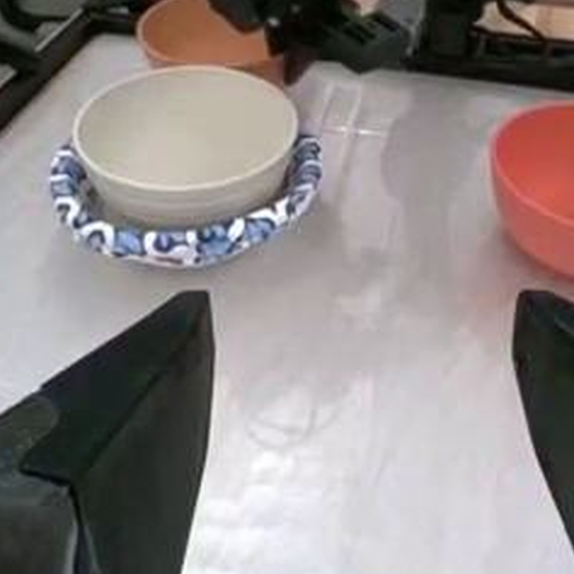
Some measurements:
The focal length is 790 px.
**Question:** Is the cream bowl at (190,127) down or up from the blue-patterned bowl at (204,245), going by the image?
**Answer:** Up

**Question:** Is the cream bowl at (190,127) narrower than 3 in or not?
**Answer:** No

